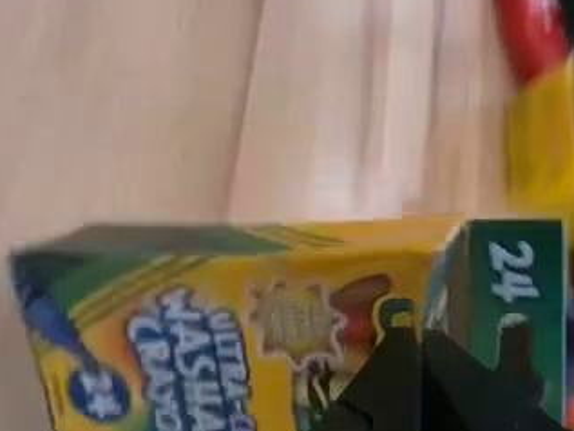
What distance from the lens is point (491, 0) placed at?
47.5 centimetres

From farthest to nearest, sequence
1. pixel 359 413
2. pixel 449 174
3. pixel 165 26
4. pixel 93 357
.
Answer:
pixel 449 174
pixel 165 26
pixel 93 357
pixel 359 413

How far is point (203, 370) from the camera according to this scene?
0.125m

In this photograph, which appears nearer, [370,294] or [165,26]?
[370,294]

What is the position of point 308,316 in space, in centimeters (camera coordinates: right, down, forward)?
(0.5, 2.0, 11.5)

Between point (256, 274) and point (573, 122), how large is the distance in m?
0.357

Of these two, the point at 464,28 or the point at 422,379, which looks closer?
the point at 422,379

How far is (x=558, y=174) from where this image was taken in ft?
1.306

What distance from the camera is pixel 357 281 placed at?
0.363 ft

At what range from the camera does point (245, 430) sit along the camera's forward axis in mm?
124

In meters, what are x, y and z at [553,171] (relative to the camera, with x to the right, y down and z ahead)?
(0.191, -0.032, 0.402)

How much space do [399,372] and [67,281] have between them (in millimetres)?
81

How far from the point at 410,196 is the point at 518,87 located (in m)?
0.224

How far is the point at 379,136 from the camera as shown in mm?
315

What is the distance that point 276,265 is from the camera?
11.6cm

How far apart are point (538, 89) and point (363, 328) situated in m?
0.382

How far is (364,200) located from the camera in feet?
0.966

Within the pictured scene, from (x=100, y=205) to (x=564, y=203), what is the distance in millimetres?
332

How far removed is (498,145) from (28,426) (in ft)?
1.221

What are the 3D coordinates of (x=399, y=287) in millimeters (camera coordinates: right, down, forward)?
(21, 13, 108)

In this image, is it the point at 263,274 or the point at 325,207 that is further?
the point at 325,207

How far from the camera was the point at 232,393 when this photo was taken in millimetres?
124

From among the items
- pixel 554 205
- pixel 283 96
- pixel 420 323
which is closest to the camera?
pixel 420 323
